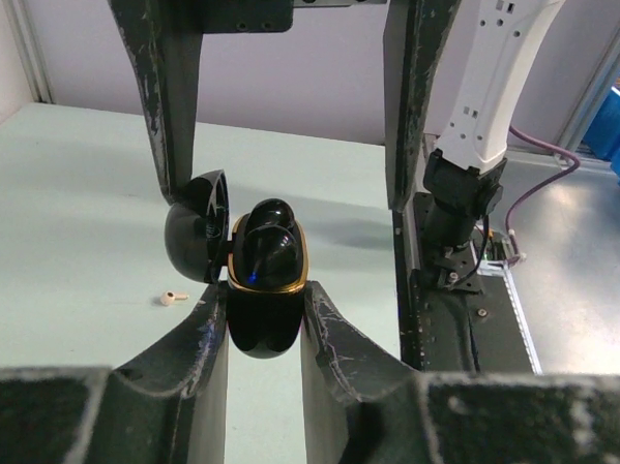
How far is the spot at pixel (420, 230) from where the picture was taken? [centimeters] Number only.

63.5

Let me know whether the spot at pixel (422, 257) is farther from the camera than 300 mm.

Yes

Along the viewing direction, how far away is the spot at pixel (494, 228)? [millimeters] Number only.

678

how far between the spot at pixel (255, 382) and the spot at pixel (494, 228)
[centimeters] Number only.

66.8

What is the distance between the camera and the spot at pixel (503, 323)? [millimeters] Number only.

539

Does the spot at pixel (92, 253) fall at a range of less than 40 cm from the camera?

No

